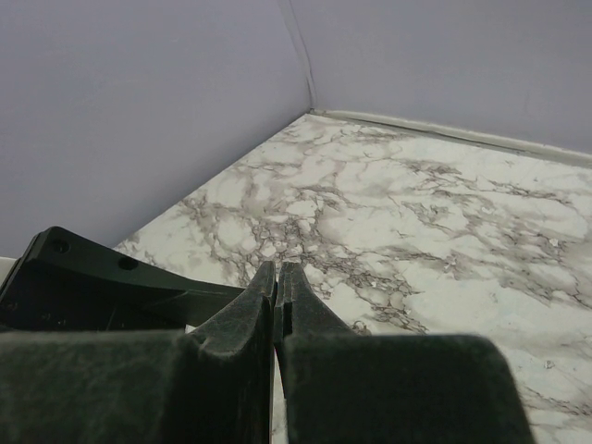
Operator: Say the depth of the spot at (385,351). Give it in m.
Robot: 0.034
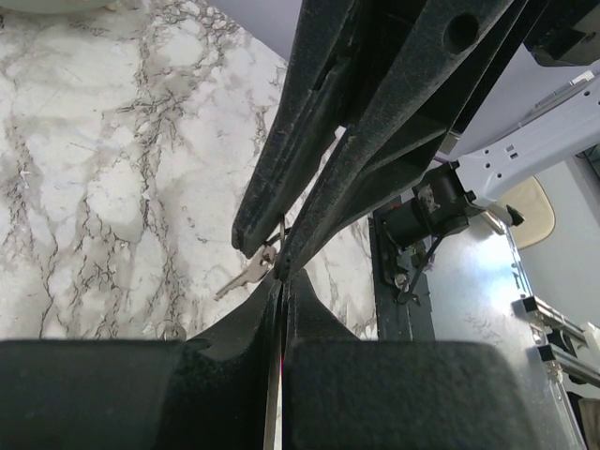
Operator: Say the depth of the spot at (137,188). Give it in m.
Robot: 0.334
